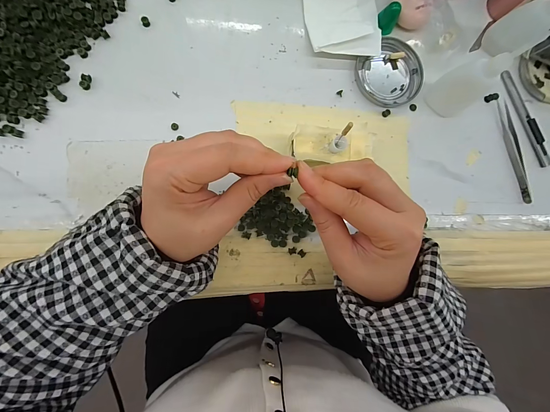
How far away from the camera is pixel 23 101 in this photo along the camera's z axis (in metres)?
0.246

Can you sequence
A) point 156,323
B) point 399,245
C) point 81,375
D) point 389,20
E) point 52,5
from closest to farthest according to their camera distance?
1. point 399,245
2. point 81,375
3. point 52,5
4. point 389,20
5. point 156,323

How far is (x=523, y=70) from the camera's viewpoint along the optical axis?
33.0 cm

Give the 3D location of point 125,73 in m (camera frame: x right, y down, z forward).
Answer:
(-0.152, -0.135, 0.269)

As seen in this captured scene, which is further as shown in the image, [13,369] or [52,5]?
[52,5]

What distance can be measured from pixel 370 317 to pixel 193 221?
14.6 centimetres

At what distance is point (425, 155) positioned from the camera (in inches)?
12.32

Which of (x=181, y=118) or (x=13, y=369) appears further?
(x=181, y=118)

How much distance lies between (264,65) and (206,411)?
0.323 meters

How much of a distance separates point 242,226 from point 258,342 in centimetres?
16.6

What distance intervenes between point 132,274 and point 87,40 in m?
0.247

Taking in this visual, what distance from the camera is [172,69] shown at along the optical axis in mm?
276

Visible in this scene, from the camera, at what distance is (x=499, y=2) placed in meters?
0.325

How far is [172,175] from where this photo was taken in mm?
150

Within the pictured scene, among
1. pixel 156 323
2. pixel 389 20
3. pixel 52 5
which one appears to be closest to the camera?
pixel 52 5

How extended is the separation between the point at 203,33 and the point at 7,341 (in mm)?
313

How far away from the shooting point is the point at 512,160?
0.322 metres

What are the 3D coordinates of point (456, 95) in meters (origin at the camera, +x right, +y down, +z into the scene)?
(0.194, -0.119, 0.283)

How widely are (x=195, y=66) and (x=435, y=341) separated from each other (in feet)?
1.139

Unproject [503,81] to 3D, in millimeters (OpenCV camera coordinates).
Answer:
(280, -153, 324)

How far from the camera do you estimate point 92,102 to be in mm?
263

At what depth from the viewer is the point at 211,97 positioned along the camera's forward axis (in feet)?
0.915

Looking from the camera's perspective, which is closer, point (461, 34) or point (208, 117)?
point (208, 117)
